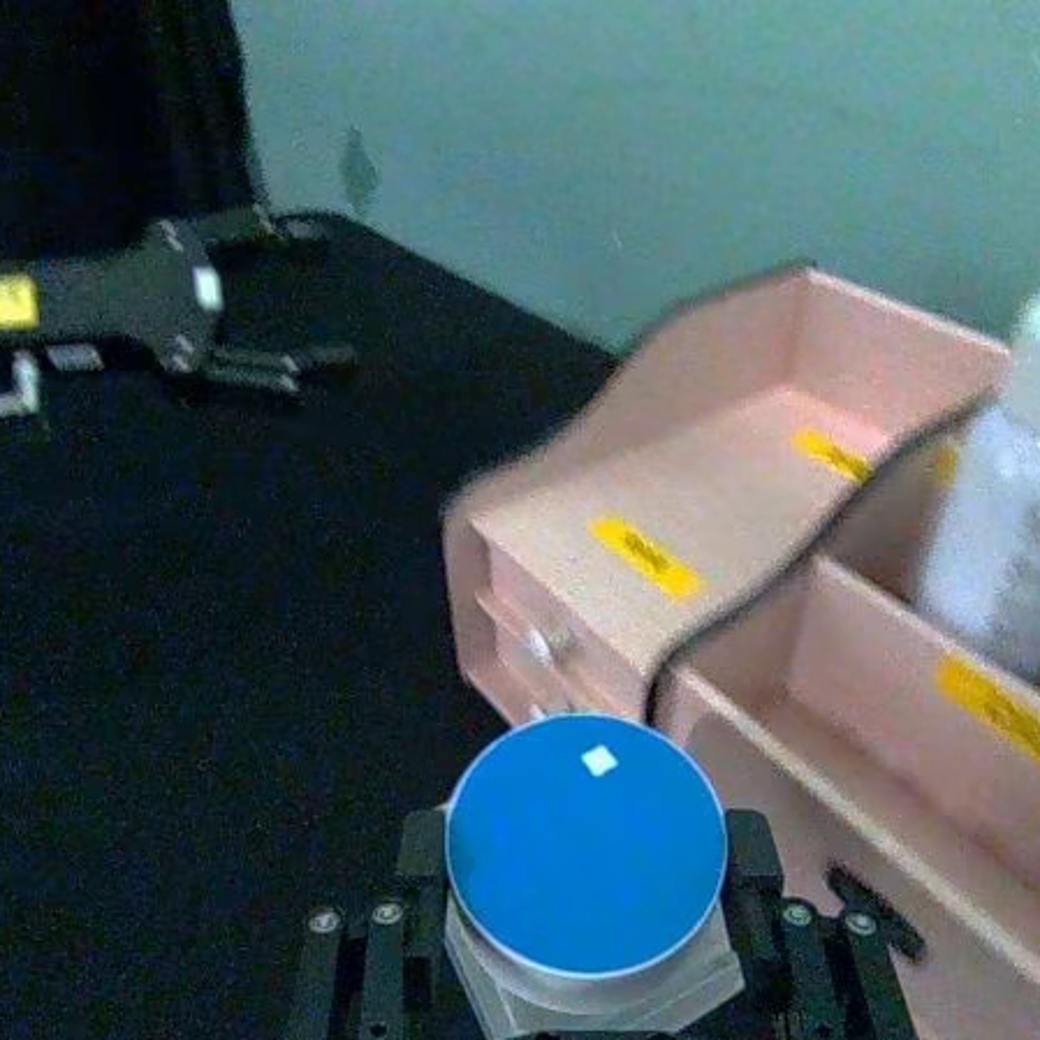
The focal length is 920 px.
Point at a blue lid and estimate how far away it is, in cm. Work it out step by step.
Location: (587, 846)
Edges: (448, 847), (726, 847)
Size in the image = 726 - 448 = 278 px
Physical size ≈ 4.5 cm
Depth = focal length · physical size / size in the image = 920 · 4.5 / 278 = 14.9 cm
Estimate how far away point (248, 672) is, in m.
0.40
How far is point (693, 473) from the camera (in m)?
0.36
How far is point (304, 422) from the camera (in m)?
0.56
